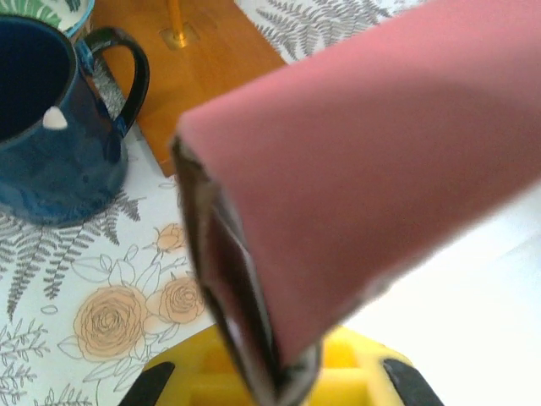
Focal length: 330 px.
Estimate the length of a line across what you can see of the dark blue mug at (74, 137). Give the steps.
Physical size ~ 10.3 cm
Opposite edges: (74, 45), (74, 223)
Size in pixels = 223 - 45 = 178 px
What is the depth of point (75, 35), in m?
0.213
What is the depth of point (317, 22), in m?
0.303
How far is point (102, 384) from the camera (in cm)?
17.1
